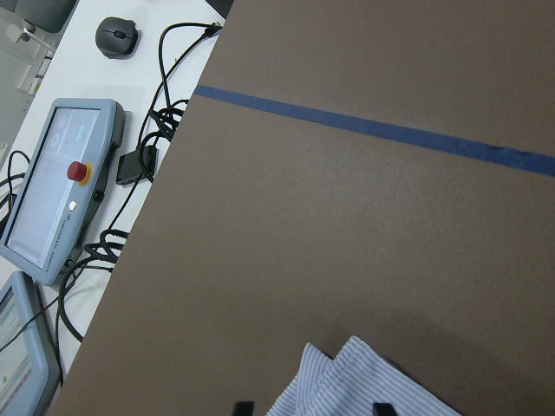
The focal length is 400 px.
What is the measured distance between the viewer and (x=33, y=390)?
52.7 centimetres

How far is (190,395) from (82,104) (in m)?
0.56

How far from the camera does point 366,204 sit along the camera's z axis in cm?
25.0

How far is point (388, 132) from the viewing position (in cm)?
25.6

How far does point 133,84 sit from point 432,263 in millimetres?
599

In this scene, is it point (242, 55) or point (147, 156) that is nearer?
point (242, 55)

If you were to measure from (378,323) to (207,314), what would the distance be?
0.433ft

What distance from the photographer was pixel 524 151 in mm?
208

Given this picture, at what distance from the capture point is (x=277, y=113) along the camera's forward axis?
0.32m

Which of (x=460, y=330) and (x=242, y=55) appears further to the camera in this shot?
(x=242, y=55)

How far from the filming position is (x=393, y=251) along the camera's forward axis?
232mm

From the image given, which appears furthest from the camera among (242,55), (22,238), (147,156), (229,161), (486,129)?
(22,238)

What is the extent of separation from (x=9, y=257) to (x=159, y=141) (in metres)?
0.35

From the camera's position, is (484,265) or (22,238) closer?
(484,265)

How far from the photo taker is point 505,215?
8.07 inches

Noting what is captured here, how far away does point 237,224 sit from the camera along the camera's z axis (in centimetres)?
30.7

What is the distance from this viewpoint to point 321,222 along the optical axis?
0.870 ft

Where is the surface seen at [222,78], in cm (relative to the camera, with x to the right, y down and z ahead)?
(-5.1, -11.8, 36.7)

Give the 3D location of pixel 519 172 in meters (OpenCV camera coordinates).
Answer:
(0.124, -0.018, 0.207)

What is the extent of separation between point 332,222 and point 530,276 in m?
0.11

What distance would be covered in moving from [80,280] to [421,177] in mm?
535

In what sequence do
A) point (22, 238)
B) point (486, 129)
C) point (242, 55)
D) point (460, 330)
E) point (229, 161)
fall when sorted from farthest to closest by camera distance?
point (22, 238) > point (242, 55) > point (229, 161) > point (486, 129) > point (460, 330)

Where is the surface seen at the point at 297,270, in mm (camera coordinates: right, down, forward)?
(13, 42, 264)
